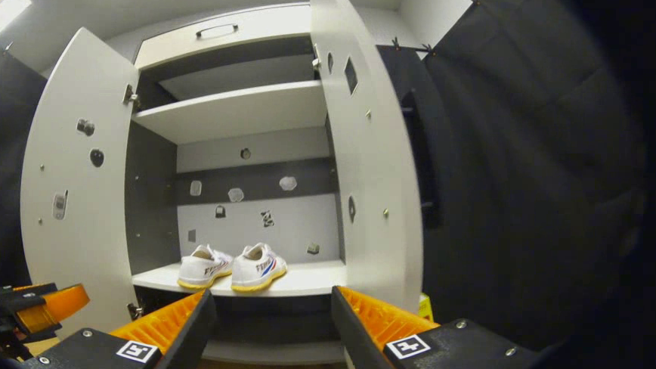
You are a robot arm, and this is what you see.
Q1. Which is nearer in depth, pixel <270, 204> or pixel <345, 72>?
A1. Pixel <345, 72>

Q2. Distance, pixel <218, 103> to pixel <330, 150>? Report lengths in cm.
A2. Approximately 32.7 cm

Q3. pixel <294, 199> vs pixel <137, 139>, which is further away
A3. Pixel <294, 199>

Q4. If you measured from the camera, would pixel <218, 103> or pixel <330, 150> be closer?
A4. Pixel <218, 103>

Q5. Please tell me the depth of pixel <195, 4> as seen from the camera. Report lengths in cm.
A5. Approximately 142.9 cm

